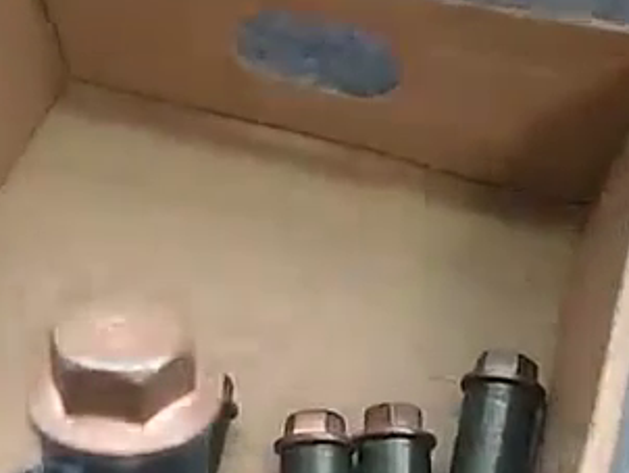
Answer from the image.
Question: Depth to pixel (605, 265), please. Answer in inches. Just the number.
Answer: 9.0

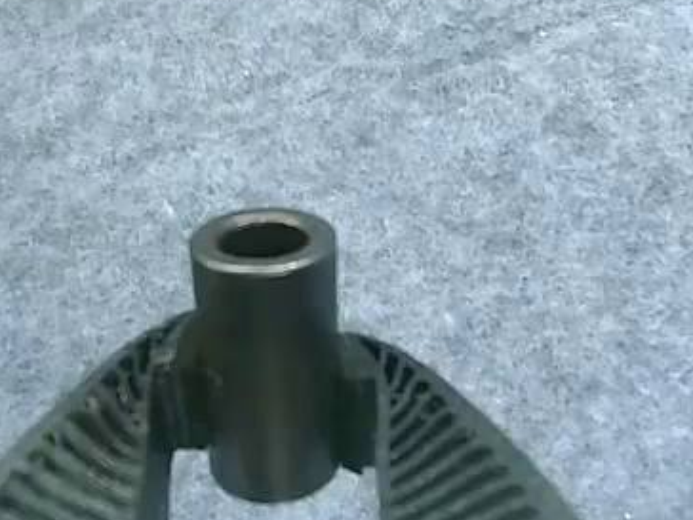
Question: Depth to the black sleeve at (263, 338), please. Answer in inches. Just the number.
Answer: 4.1

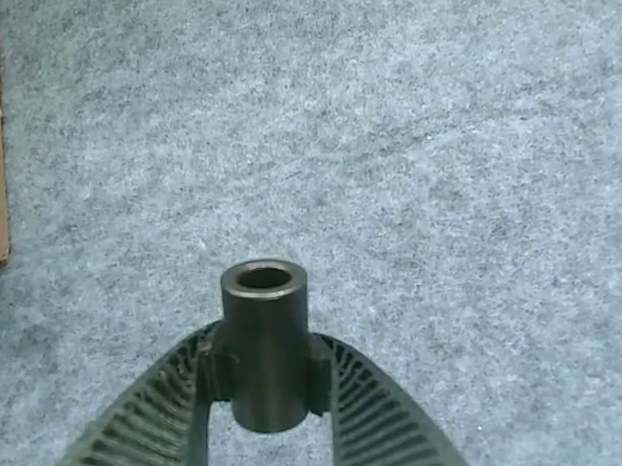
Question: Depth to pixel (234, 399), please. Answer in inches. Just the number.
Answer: 4.5

